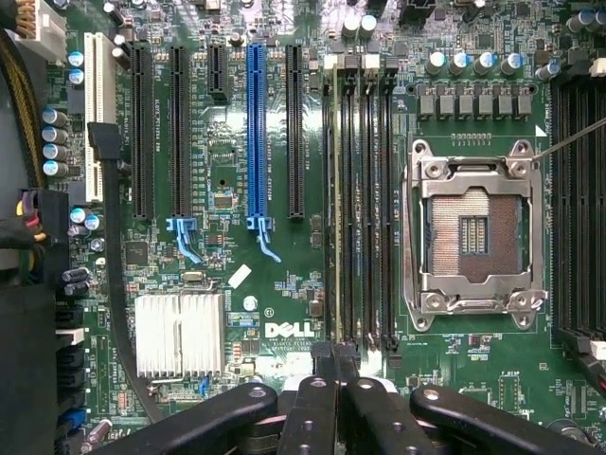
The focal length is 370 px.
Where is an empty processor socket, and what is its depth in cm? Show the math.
Location: (473, 232)
Edges: (471, 158), (474, 314)
Span in the image = sqrt((474 - 471)**2 + (314 - 158)**2) = 156 px
True span ~ 8.4 cm
Distance from the camera = focal length * true span / span in the image = 370 * 8.4 / 156 = 19.9 cm
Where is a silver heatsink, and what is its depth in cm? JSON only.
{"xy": [181, 334], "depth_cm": 19.3}
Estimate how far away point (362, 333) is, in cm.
20.1
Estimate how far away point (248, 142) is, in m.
0.194
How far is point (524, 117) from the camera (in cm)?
20.1
